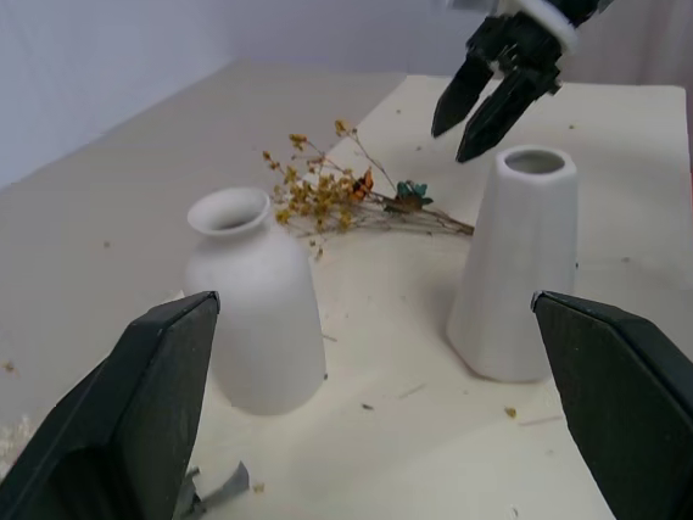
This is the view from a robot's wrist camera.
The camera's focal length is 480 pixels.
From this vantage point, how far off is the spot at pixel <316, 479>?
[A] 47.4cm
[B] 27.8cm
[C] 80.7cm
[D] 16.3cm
[B]

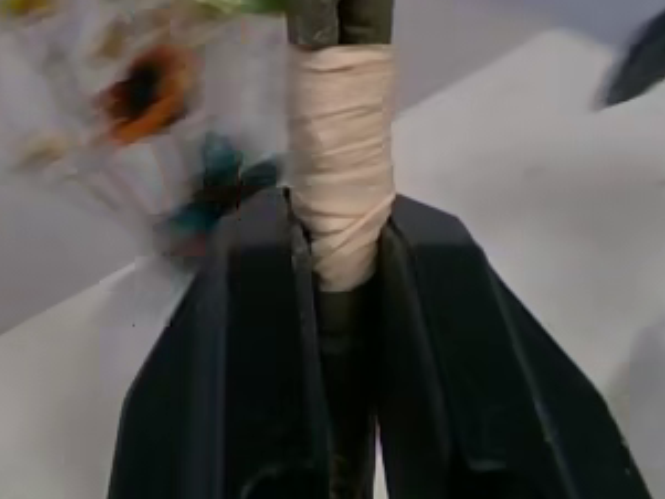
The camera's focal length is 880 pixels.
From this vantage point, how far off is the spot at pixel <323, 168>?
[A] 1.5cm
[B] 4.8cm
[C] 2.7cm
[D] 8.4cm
[D]

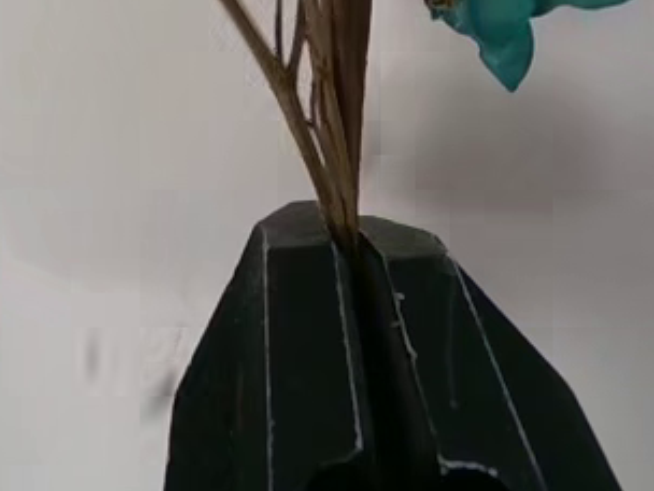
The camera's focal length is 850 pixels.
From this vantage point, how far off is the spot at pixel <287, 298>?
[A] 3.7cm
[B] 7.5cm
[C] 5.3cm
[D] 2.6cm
[B]

